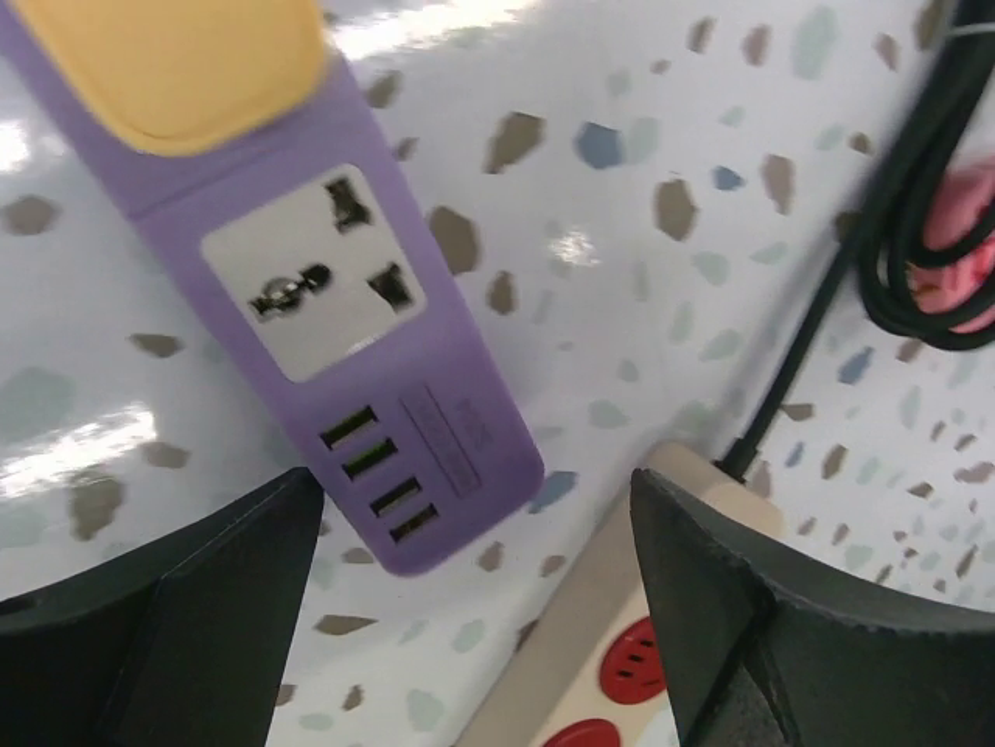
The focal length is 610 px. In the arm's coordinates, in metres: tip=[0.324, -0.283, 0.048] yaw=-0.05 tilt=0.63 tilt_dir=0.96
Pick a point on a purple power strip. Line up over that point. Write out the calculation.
Purple power strip: at (412, 408)
Going straight down, the gripper lands at: (473, 477)
Gap right in the picture ~ -0.014 m
Gap up in the picture ~ 0.020 m
Picture right, in the arm's axes = (cos(yaw), sin(yaw)) = (cos(-0.05), sin(-0.05)) = (0.999, -0.050)
Picture up, in the arm's axes = (-sin(yaw), cos(yaw)) = (0.050, 0.999)
Move = gap right * picture right + gap up * picture up = -0.014 * (0.999, -0.050) + 0.020 * (0.050, 0.999) = (-0.013, 0.021) m
Goal = tip + move = (0.324, -0.283) + (-0.013, 0.021) = (0.311, -0.262) m
Distance to move = sqrt((-0.013)**2 + 0.021**2) = 0.025 m
Lined up before moving (within 0.02 m)? 0.025 >= 0.02, so no
